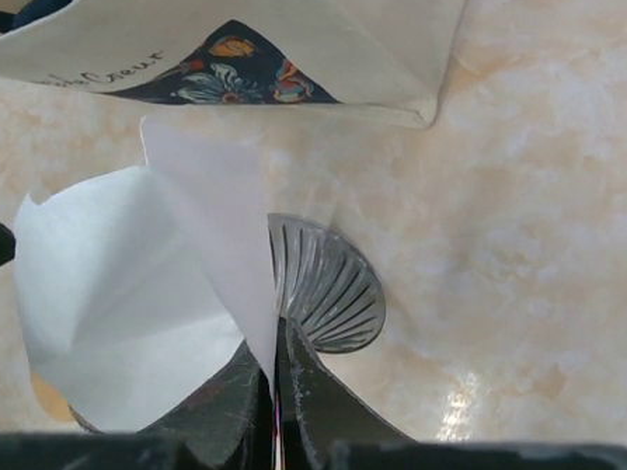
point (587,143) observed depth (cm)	33.8
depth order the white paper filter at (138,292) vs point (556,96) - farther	point (556,96)
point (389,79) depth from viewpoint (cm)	33.9
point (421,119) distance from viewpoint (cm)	38.0
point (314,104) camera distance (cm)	42.0
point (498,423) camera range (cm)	33.4
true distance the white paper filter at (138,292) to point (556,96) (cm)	29.9
